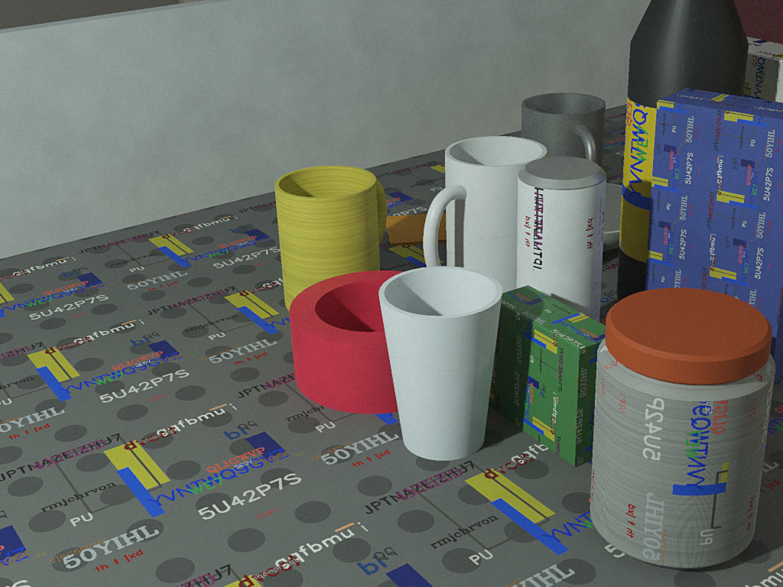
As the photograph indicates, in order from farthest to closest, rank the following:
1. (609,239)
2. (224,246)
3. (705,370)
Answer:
(224,246) > (609,239) > (705,370)

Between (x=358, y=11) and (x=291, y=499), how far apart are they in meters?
0.70

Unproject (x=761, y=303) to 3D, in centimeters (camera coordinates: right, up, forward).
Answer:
(22.5, -0.6, 65.2)

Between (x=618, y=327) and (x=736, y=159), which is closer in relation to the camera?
(x=618, y=327)

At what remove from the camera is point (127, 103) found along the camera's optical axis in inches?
40.62

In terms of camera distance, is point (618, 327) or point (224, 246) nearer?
point (618, 327)

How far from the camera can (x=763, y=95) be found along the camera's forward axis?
0.74 m

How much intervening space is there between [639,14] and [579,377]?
92.3cm

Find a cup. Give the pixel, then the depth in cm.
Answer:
(441, 356), 57.1 cm

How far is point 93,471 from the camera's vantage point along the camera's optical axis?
24.10 inches

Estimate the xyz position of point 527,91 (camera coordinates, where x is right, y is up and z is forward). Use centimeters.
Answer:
(16.7, 24.7, 131.1)

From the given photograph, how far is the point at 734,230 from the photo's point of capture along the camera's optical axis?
2.123 feet

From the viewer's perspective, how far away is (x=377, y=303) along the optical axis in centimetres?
72.7

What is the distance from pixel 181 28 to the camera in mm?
1037

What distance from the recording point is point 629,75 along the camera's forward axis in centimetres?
72.1

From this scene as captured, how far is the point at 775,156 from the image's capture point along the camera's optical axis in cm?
61.3

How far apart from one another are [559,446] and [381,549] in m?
0.13

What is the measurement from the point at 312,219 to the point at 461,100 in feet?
1.84

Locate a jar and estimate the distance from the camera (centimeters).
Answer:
(680, 426), 47.6 centimeters
